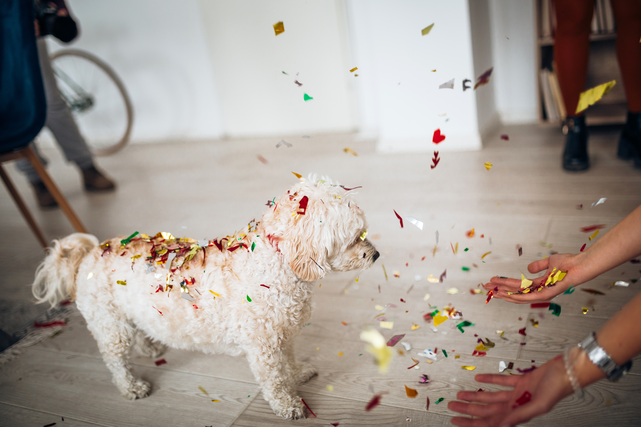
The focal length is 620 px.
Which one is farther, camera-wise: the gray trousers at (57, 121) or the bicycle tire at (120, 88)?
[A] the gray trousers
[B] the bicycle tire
B
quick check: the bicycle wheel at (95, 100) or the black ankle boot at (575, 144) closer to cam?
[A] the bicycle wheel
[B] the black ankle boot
B
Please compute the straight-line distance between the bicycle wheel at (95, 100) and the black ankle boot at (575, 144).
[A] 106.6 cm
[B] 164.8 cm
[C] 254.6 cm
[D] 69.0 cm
C
